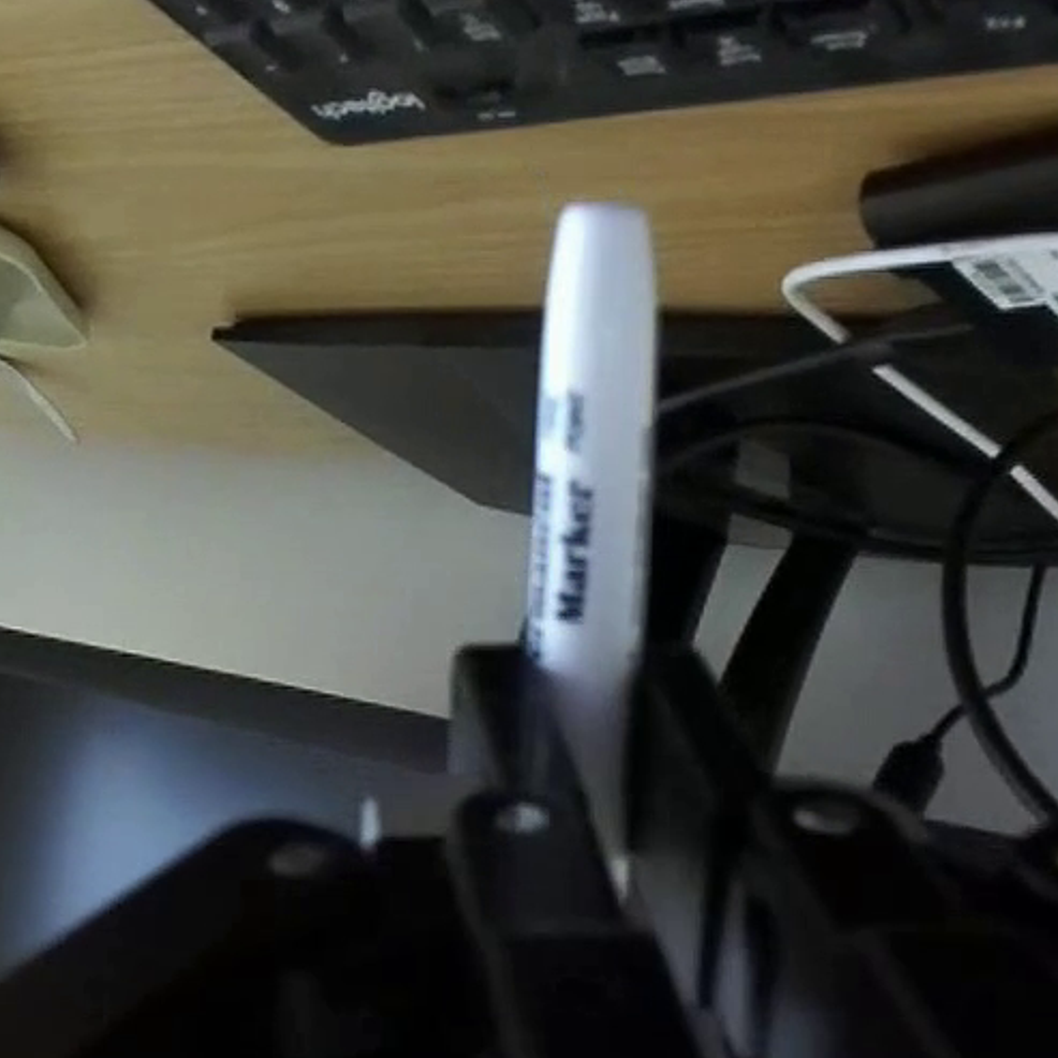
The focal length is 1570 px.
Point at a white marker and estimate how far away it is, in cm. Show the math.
Location: (591, 496)
Edges: (533, 524), (646, 530)
Size in the image = √((646 − 533)² + (530 − 524)²) = 113 px
Real size ≈ 1.1 cm
Depth = focal length × real size ÷ size in the image = 1570 × 1.1 ÷ 113 = 15.3 cm
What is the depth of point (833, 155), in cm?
36.5
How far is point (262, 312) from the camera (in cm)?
58.9
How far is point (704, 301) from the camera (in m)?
0.470
